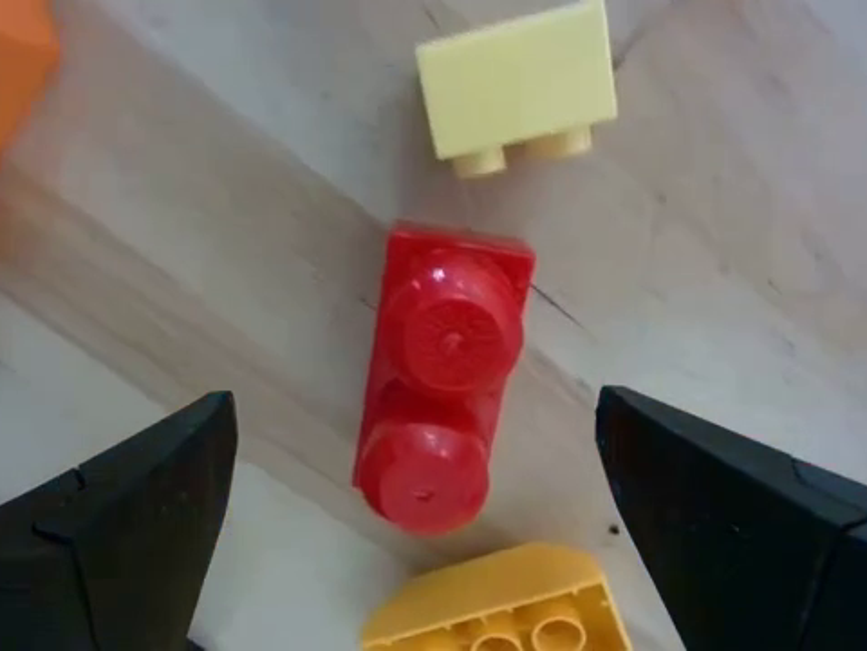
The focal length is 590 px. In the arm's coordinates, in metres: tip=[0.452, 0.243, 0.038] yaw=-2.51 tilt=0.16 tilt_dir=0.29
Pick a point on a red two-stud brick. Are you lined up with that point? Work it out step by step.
Red two-stud brick: at (441, 380)
Going straight down, the gripper lands at: (435, 406)
Offset right in the image: about 0.000 m
Offset up in the image: about 0.007 m
Image right, in the arm's axes = (cos(yaw), sin(yaw)) = (cos(-2.51), sin(-2.51)) = (-0.807, -0.590)
Image up, in the arm's axes = (-sin(yaw), cos(yaw)) = (0.590, -0.807)
Move = offset right * image right + offset up * image up = 0.000 * (-0.807, -0.590) + 0.007 * (0.590, -0.807) = (0.004, -0.006) m
Target = tip + move = (0.452, 0.243) + (0.004, -0.006) = (0.456, 0.237) m
Distance to move = sqrt(0.004^2 + (-0.006)^2) = 0.007 m
Lined up (within 0.02 m)? 0.007 < 0.02, so yes
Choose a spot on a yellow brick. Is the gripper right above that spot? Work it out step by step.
Yellow brick: at (513, 82)
Going straight down, the gripper lands at: (435, 406)
Offset right in the image: about 0.011 m
Offset up in the image: about 0.060 m
Image right, in the arm's axes = (cos(yaw), sin(yaw)) = (cos(-2.51), sin(-2.51)) = (-0.807, -0.590)
Image up, in the arm's axes = (-sin(yaw), cos(yaw)) = (0.590, -0.807)
Move = offset right * image right + offset up * image up = 0.011 * (-0.807, -0.590) + 0.060 * (0.590, -0.807) = (0.027, -0.055) m
Target = tip + move = (0.452, 0.243) + (0.027, -0.055) = (0.479, 0.188) m
Distance to move = sqrt(0.027^2 + (-0.055)^2) = 0.061 m
Lined up (within 0.02 m)? 0.061 >= 0.02, so no
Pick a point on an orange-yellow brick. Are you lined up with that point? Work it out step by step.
Orange-yellow brick: at (495, 606)
Going straight down, the gripper lands at: (435, 406)
Offset right in the image: about 0.015 m
Offset up in the image: about -0.058 m
Image right, in the arm's axes = (cos(yaw), sin(yaw)) = (cos(-2.51), sin(-2.51)) = (-0.807, -0.590)
Image up, in the arm's axes = (-sin(yaw), cos(yaw)) = (0.590, -0.807)
Move = offset right * image right + offset up * image up = 0.015 * (-0.807, -0.590) + (-0.058) * (0.590, -0.807) = (-0.046, 0.038) m
Target = tip + move = (0.452, 0.243) + (-0.046, 0.038) = (0.406, 0.281) m
Distance to move = sqrt((-0.046)^2 + 0.038^2) = 0.060 m
Lined up (within 0.02 m)? 0.060 >= 0.02, so no
